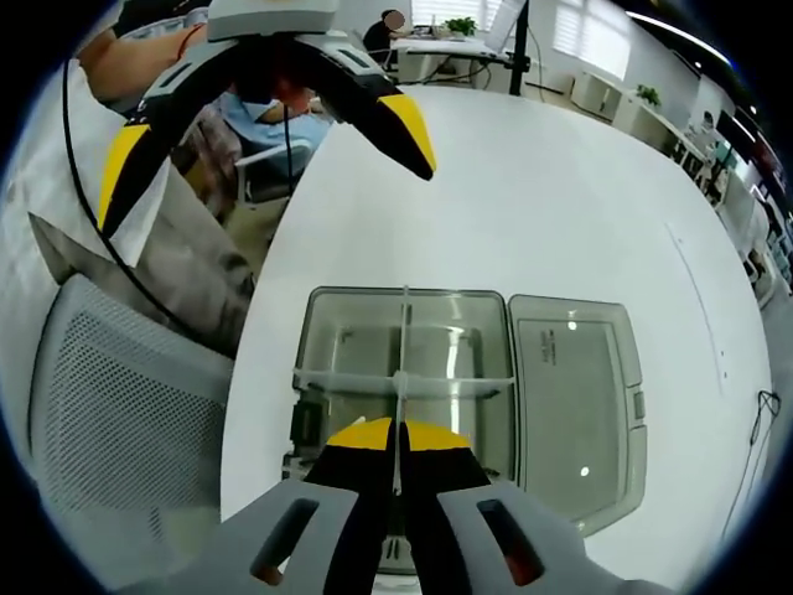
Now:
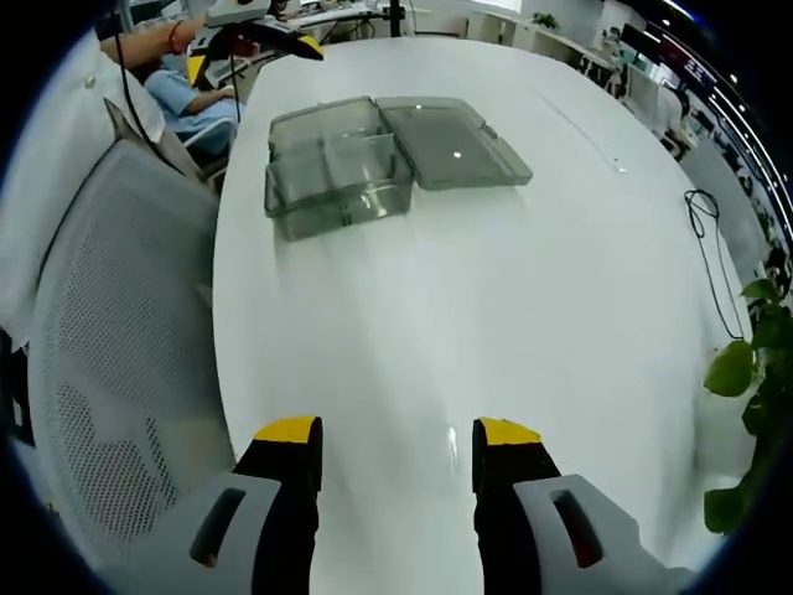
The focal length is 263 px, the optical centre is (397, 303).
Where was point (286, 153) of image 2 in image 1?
[337, 336]
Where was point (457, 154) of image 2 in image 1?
[583, 461]
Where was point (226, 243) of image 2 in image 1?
[238, 466]
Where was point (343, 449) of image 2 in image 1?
out of view
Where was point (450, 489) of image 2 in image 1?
out of view
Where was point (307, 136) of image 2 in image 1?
[374, 323]
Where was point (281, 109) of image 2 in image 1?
[352, 201]
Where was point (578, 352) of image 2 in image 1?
out of view
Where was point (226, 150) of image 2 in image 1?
[299, 177]
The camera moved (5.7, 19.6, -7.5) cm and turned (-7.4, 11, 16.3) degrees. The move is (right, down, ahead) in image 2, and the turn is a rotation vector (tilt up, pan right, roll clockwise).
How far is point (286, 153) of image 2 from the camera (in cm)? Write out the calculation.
In image 1: (337, 336)
Lens distortion: too large to triangulate
Estimated depth ~ 25.5 cm
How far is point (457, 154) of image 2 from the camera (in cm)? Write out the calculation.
In image 1: (583, 461)
Lens distortion: too large to triangulate
Estimated depth ~ 22.1 cm
